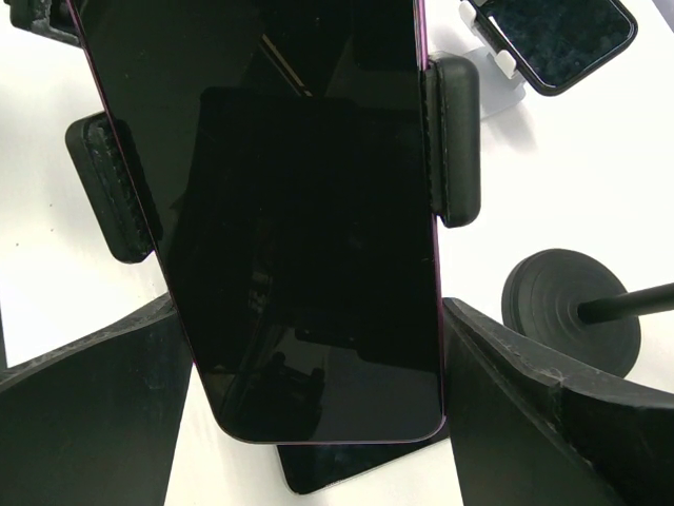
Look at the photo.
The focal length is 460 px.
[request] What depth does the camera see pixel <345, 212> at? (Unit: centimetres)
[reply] Approximately 10.4cm.
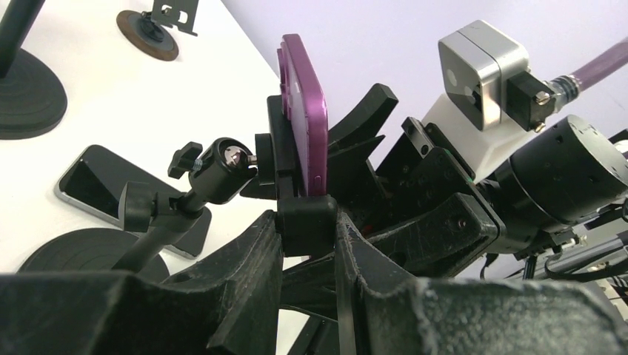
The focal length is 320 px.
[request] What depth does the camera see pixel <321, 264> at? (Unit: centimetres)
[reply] Approximately 16.4cm.
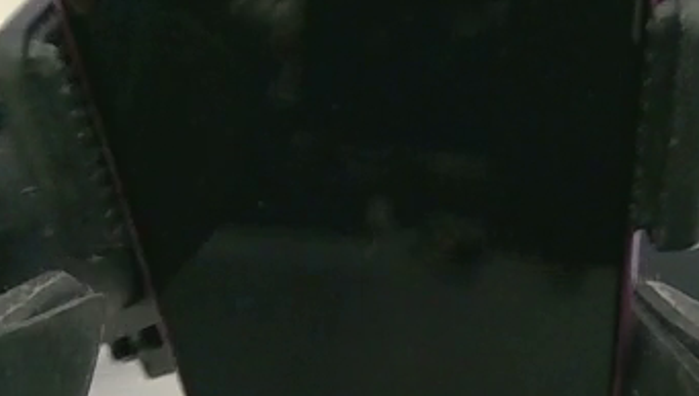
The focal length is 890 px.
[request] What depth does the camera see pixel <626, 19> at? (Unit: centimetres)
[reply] Approximately 9.6cm.
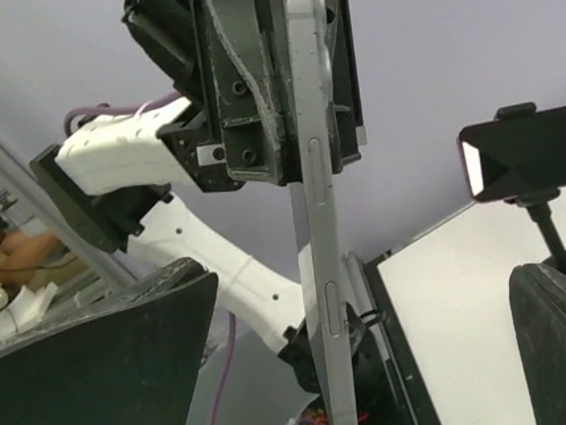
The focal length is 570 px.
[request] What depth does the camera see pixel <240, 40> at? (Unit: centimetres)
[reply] Approximately 22.8cm.
